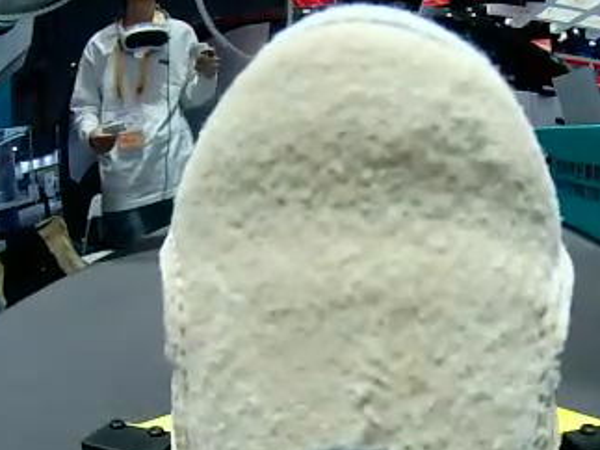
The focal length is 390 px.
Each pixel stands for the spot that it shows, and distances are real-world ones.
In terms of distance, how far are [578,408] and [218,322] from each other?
0.161 metres

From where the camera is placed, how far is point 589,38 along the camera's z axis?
4.431 meters

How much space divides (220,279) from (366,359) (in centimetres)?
2.4

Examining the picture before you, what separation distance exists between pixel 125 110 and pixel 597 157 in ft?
4.553

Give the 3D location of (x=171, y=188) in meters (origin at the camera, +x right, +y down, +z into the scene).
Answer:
(-0.468, -0.136, 1.380)

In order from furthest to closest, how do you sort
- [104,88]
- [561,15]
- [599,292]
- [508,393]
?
[561,15] → [104,88] → [599,292] → [508,393]

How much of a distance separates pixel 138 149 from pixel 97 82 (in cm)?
32.3

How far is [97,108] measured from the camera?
1271 millimetres

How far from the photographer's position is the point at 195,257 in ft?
0.198

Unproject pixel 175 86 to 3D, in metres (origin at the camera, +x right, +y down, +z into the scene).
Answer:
(-0.482, -0.520, 1.375)

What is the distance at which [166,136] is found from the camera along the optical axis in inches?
53.42

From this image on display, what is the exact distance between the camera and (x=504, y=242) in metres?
0.052

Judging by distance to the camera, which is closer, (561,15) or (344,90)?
(344,90)

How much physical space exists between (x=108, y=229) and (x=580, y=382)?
4.781 ft

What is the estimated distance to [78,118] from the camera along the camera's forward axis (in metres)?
1.247

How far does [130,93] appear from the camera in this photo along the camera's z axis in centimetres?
129.3

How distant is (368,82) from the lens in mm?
55

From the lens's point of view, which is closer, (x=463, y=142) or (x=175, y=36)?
(x=463, y=142)

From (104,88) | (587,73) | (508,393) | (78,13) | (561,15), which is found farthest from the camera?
(561,15)

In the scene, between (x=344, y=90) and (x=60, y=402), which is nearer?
(x=344, y=90)

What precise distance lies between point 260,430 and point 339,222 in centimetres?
3.2

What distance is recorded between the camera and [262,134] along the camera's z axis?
58 millimetres

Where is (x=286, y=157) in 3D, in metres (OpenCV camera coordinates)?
(-0.002, -0.010, 0.057)
